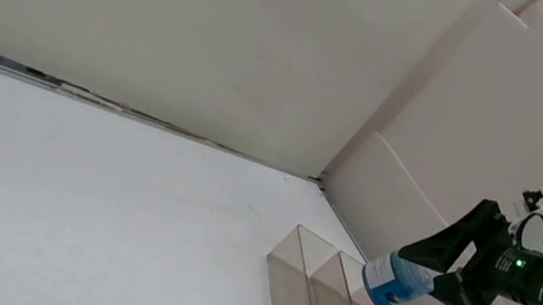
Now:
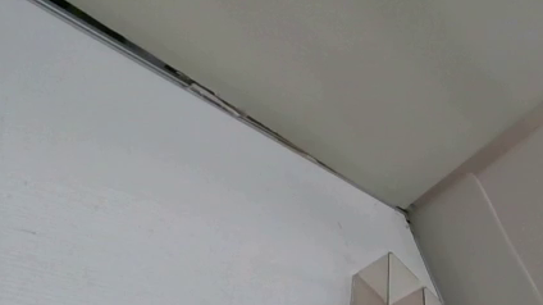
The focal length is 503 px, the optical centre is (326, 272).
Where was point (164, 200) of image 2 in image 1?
[48, 216]
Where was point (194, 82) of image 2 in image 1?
[63, 82]
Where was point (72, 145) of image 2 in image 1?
out of view
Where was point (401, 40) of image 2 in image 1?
[276, 7]
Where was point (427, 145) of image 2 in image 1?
[325, 110]
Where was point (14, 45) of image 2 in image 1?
out of view
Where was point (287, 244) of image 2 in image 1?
[196, 236]
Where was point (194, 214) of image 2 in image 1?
[85, 225]
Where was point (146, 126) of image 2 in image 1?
[14, 139]
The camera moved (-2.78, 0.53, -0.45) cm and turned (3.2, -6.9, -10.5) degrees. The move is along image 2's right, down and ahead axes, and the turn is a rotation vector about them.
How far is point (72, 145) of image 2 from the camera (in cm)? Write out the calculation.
Match in image 1: out of view, so can't triangulate
Depth by eye ≈ 42.9 cm
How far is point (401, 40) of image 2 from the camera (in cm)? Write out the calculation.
Match in image 1: (276, 7)
Lens distortion: small
With the camera's turn undone = (276, 7) rotated by (-3.2, 6.9, 10.5) degrees = (382, 42)
Shift in x = 382 - 401 = -19 px
Pixels from centre = 382 - 326 = 56 px
Depth = (focal length × move right - pixels from centre × move ahead) / shift = (503 × (-2.78) - 56 × (-0.45)) / (-19) = (-1398.34 - (-25.2)) / (-19) = -1373.14 / (-19) = 72.3 cm
